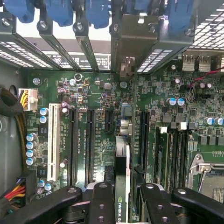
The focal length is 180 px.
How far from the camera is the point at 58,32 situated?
106 millimetres

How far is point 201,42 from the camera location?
0.524 feet

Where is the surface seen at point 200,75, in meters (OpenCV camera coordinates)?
(0.102, -0.043, 0.210)

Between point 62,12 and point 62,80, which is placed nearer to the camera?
point 62,12

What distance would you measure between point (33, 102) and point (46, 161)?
69 millimetres

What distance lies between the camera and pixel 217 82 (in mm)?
213

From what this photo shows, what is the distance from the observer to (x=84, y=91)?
21.3cm

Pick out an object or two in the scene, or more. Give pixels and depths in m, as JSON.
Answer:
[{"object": "processor socket", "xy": [220, 180], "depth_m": 0.216}, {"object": "green motherboard", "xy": [96, 93], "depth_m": 0.213}, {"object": "gpu", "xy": [122, 159], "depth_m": 0.130}]

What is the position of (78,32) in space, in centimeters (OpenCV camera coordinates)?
(-1.9, -4.5, 10.5)

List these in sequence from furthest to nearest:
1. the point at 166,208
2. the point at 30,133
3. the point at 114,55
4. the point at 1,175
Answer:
the point at 30,133, the point at 1,175, the point at 114,55, the point at 166,208

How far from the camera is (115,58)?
151 millimetres

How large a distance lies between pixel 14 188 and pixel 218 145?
0.23 m

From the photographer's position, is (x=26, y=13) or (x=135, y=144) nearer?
(x=26, y=13)

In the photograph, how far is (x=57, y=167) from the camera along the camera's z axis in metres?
0.21

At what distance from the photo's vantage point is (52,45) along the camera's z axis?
0.12m

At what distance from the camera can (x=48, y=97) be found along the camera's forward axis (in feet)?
0.70

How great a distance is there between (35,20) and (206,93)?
0.19 m
